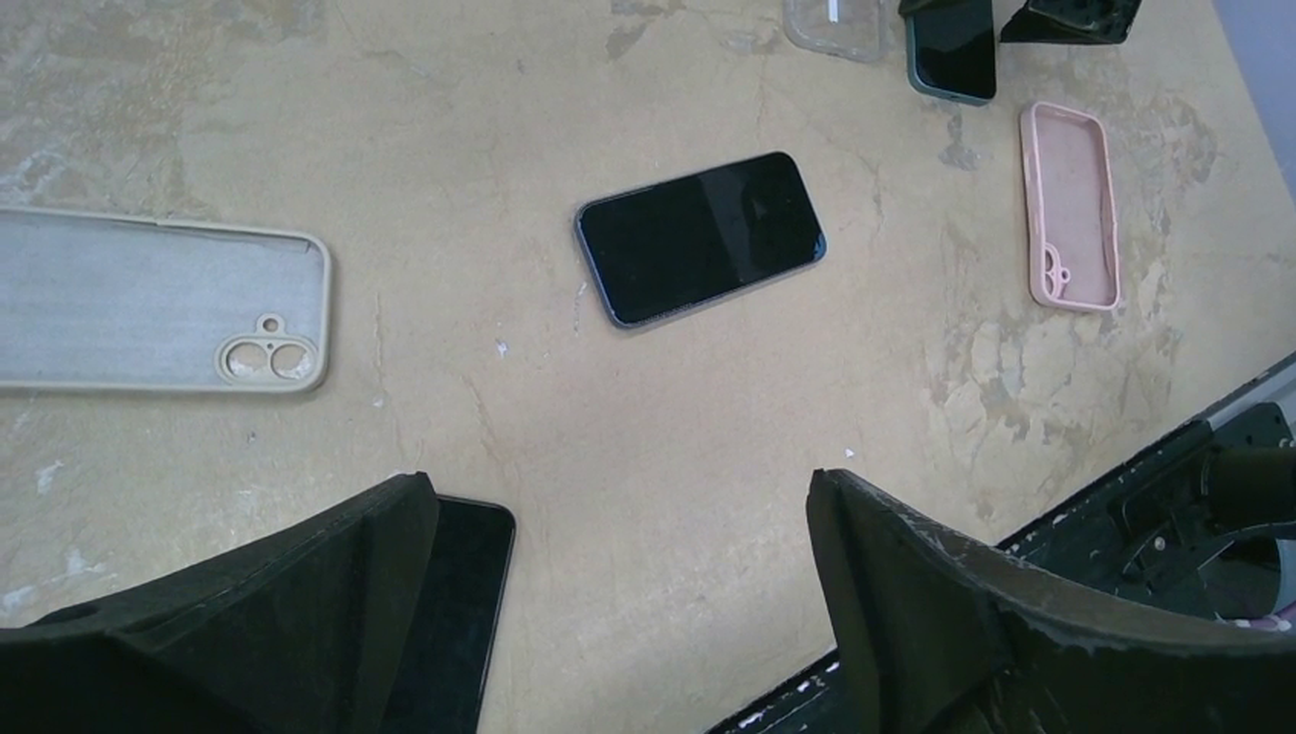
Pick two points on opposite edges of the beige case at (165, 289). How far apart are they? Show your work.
Real span ≈ 7.7 cm
Opposite edges: (162, 392), (167, 221)
Span in pixels = √((167 - 162)² + (392 - 221)²) = 171 px
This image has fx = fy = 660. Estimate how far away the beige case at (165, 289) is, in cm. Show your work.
Depth = focal length × real span / span in pixels = 660 × 7.7 / 171 = 29.7 cm
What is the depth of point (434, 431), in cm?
31.7
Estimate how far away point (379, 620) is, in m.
0.116
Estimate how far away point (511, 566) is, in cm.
32.1
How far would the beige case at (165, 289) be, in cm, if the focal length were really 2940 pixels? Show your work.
Depth = focal length × real span / span in pixels = 2940 × 7.7 / 171 = 132.4 cm
